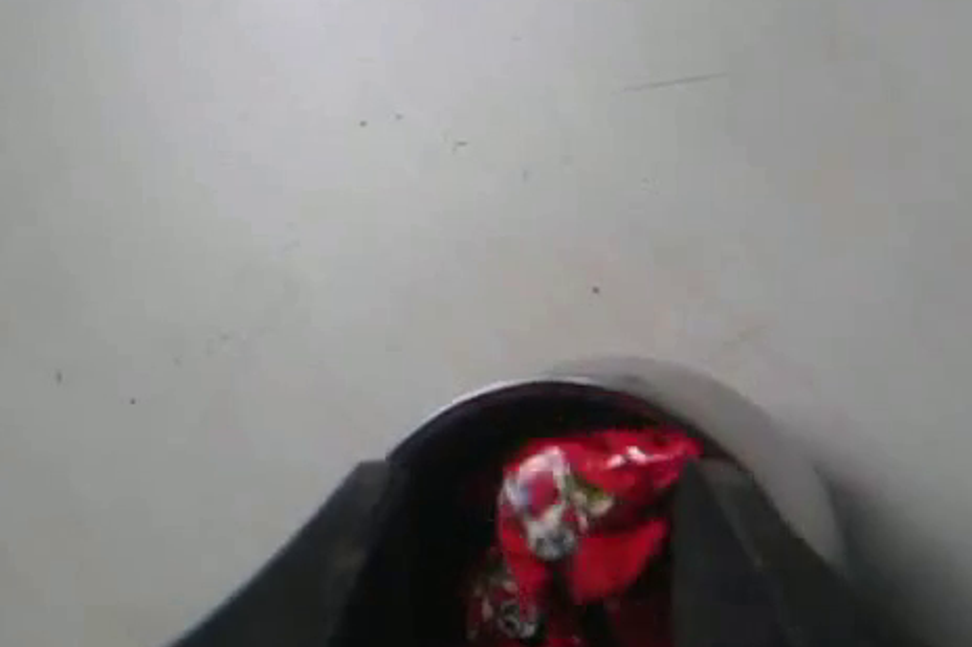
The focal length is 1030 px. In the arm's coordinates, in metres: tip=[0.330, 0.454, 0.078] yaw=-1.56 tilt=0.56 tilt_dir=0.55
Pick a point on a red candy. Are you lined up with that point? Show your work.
Red candy: pixel (585, 503)
Going straight down, the gripper lands at: (588, 514)
Gap right in the picture: about -0.001 m
Gap up in the picture: about 0.001 m
Picture right, in the arm's axes = (cos(yaw), sin(yaw)) = (cos(-1.56), sin(-1.56)) = (0.011, -1.000)
Picture up, in the arm's axes = (-sin(yaw), cos(yaw)) = (1.000, 0.011)
Move = gap right * picture right + gap up * picture up = -0.001 * (0.011, -1.000) + 0.001 * (1.000, 0.011) = (0.001, 0.001) m
New position = tip + move = (0.330, 0.454) + (0.001, 0.001) = (0.331, 0.455) m
Length of the move = sqrt(0.001^2 + 0.001^2) = 0.001 m
Lined up (within 0.02 m)? 0.001 < 0.02, so yes
